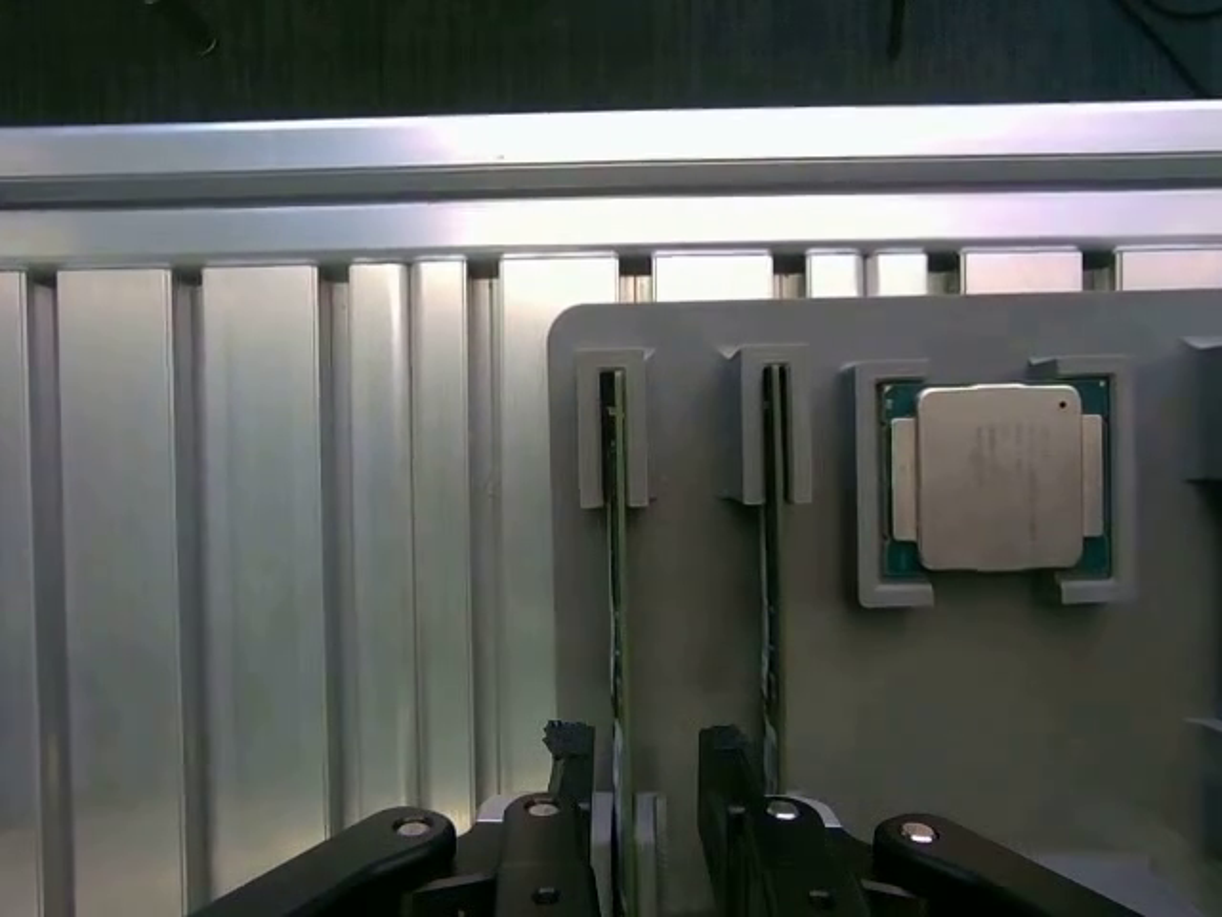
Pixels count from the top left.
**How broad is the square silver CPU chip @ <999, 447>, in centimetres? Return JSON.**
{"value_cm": 3.9}

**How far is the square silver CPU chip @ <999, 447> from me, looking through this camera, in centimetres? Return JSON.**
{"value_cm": 17.2}

